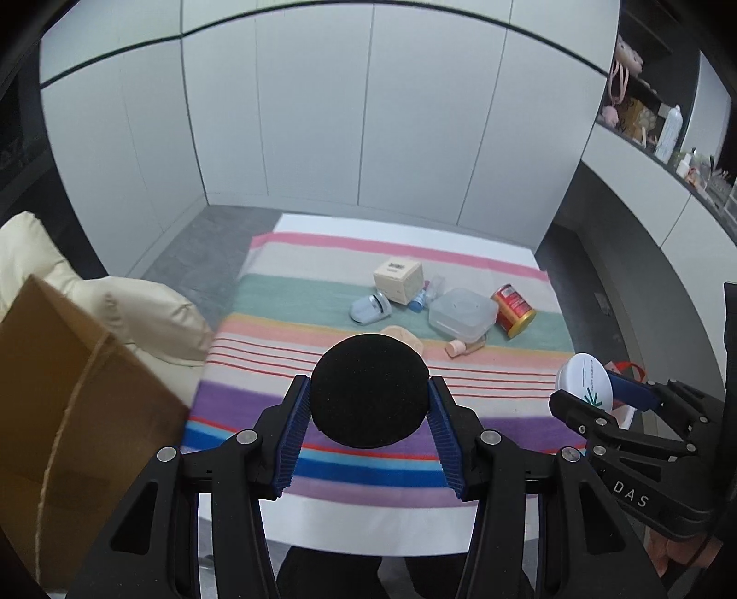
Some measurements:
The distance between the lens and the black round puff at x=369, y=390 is 11.6 centimetres.
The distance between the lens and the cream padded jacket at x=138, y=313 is 31.2 centimetres.
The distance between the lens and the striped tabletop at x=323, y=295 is 41.4 centimetres.
